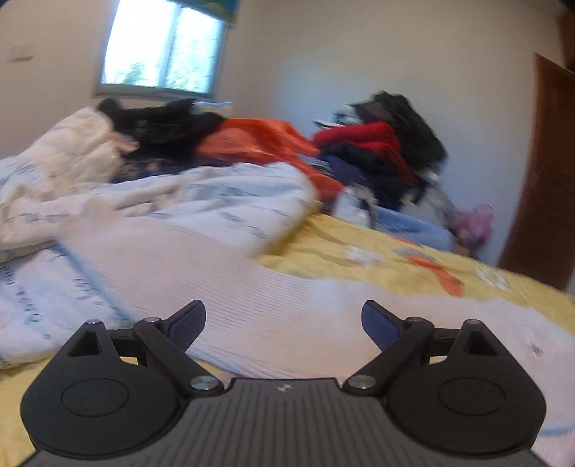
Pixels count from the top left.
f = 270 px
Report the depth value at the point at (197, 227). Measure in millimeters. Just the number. 307
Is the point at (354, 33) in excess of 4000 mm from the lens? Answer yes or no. No
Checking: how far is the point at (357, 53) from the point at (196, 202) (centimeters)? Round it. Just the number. 226
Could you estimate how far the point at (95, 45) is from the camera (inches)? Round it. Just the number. 40
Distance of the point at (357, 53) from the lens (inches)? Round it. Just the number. 72
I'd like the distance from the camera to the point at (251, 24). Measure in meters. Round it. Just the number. 1.97
